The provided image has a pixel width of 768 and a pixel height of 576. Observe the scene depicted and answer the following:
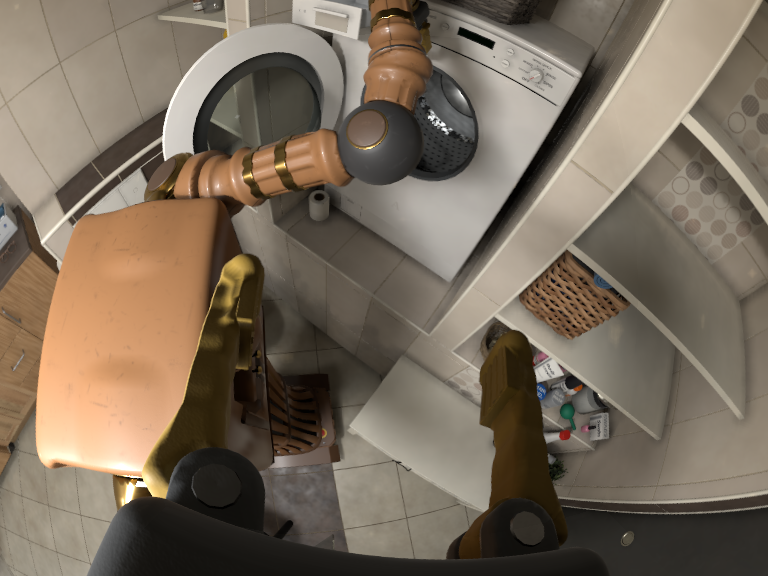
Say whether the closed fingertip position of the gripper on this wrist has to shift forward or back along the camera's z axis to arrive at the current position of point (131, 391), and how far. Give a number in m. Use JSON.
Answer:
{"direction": "forward", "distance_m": 0.082}

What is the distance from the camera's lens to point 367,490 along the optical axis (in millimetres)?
1448

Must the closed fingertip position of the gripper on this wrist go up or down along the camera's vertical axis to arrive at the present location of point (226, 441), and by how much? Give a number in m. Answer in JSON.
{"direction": "down", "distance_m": 0.022}

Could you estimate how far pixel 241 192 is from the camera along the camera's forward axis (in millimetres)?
352

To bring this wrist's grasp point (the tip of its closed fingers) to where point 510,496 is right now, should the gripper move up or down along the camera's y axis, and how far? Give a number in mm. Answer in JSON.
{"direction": "down", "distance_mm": 40}

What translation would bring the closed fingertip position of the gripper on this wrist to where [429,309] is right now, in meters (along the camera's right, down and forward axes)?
(0.159, 0.061, 0.978)

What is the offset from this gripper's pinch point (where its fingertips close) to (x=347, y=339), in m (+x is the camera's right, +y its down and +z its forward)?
(-0.187, 0.251, 1.506)

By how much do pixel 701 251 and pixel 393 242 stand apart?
3.496ft

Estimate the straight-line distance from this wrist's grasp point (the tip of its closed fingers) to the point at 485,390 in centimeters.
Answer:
5.2

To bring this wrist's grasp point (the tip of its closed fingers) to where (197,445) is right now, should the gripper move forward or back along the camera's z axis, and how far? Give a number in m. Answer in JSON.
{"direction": "back", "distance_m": 0.083}

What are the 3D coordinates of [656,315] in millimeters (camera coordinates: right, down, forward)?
(523, 53, 464)

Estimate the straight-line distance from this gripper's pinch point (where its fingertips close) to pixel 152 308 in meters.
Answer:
0.259

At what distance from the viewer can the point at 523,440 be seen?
8.2cm

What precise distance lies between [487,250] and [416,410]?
67.0cm

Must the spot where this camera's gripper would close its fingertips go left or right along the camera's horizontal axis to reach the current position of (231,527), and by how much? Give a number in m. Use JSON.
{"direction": "left", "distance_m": 0.020}

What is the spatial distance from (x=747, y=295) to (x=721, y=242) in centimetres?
24.3

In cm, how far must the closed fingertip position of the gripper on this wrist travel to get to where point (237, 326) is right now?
6.2

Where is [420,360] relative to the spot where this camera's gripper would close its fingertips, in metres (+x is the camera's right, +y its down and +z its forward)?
(0.147, 0.276, 1.132)

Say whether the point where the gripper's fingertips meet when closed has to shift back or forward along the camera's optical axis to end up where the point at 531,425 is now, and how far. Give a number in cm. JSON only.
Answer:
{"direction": "back", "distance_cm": 4.6}

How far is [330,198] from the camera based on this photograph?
4.003ft
